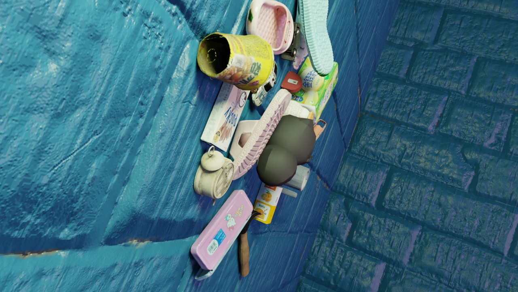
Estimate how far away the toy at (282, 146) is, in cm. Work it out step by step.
Opposite edges: (307, 118), (268, 185)
Real span: about 19.6 cm
Span in the image = sqrt((307 - 268)^2 + (185 - 118)^2) = 78 px
Focal length: about 370 px
Distance from the camera = focal length * real span / span in the image = 370 * 19.6 / 78 = 93.0 cm
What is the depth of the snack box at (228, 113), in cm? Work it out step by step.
Opposite edges: (235, 86), (213, 145)
Real span: about 12.4 cm
Span in the image = sqrt((235 - 213)^2 + (145 - 86)^2) = 63 px
Distance from the camera = focal length * real span / span in the image = 370 * 12.4 / 63 = 72.8 cm
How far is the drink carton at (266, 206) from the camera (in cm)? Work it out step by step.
Opposite edges: (277, 186), (264, 223)
Real span: about 12.1 cm
Span in the image = sqrt((277 - 264)^2 + (223 - 186)^2) = 39 px
Distance from the camera = focal length * real span / span in the image = 370 * 12.1 / 39 = 114.8 cm
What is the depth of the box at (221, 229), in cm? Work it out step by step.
Opposite edges: (248, 197), (195, 278)
Real span: about 23.4 cm
Span in the image = sqrt((248 - 195)^2 + (278 - 197)^2) = 97 px
Distance from the camera = focal length * real span / span in the image = 370 * 23.4 / 97 = 89.3 cm
